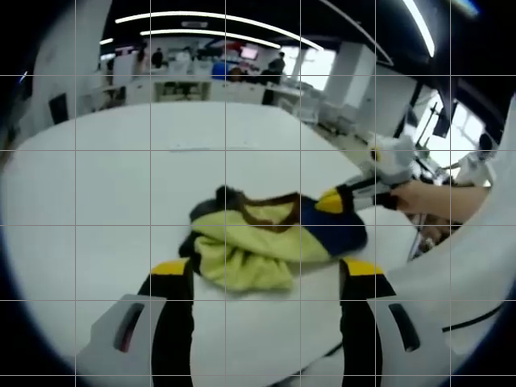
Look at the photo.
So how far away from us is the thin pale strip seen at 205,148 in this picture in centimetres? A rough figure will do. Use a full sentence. The z-distance from the camera to the thin pale strip seen at 205,148 is 49 cm.
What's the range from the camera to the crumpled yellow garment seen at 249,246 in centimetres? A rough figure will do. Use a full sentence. In this image, the depth of the crumpled yellow garment seen at 249,246 is roughly 23 cm.
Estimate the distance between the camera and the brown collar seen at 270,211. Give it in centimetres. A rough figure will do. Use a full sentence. The brown collar seen at 270,211 sits 30 cm from the camera.
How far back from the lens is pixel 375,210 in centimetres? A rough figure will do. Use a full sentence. The distance from the camera to pixel 375,210 is 47 cm.
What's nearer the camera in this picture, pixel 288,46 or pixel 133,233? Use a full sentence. Between pixel 288,46 and pixel 133,233, the one that comes first in depth is pixel 133,233.
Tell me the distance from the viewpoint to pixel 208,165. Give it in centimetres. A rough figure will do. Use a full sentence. The photo places pixel 208,165 at a depth of 43 cm.
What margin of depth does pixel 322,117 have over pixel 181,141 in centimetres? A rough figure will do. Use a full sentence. Taking pixel 181,141 as the reference, pixel 322,117 is farther away by 280 cm.
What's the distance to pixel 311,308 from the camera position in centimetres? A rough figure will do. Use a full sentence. Pixel 311,308 is at a depth of 22 cm.
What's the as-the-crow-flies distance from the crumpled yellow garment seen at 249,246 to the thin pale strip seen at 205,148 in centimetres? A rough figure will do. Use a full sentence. Going straight from the crumpled yellow garment seen at 249,246 to the thin pale strip seen at 205,148 covers 37 cm.
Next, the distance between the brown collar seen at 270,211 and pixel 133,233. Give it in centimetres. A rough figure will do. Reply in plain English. Straight-line distance, the brown collar seen at 270,211 to pixel 133,233: 26 cm.
